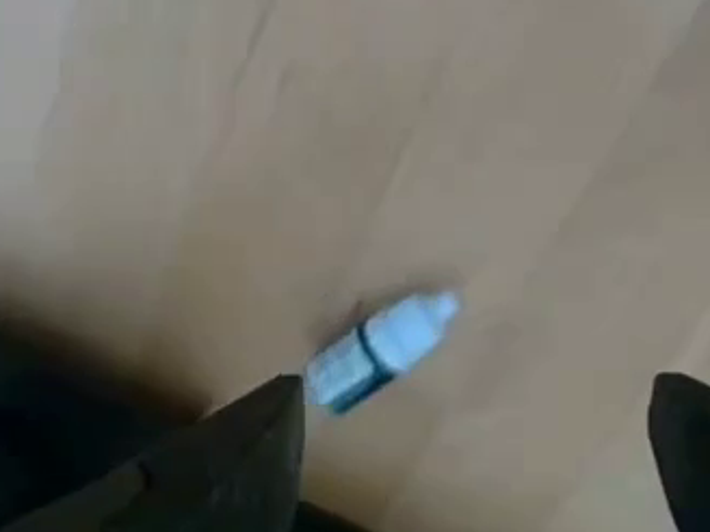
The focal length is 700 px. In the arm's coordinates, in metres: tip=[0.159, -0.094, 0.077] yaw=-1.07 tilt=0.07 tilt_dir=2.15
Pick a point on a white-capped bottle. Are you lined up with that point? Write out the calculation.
White-capped bottle: pixel (397, 336)
Where the gripper would land: (451, 244)
Offset right in the picture ≈ -0.014 m
Offset up in the picture ≈ -0.021 m
Picture right, in the arm's axes = (cos(yaw), sin(yaw)) = (cos(-1.07), sin(-1.07)) = (0.480, -0.877)
Picture up, in the arm's axes = (-sin(yaw), cos(yaw)) = (0.877, 0.480)
Move = offset right × picture right + offset up × picture up = -0.014 × (0.480, -0.877) + (-0.021) × (0.877, 0.480) = (-0.025, 0.002) m
New position = tip + move = (0.159, -0.094) + (-0.025, 0.002) = (0.134, -0.092) m
Length of the move = √((-0.025)² + 0.002²) = 0.025 m
Lined up (within 0.02 m)? 0.025 ≥ 0.02, so no
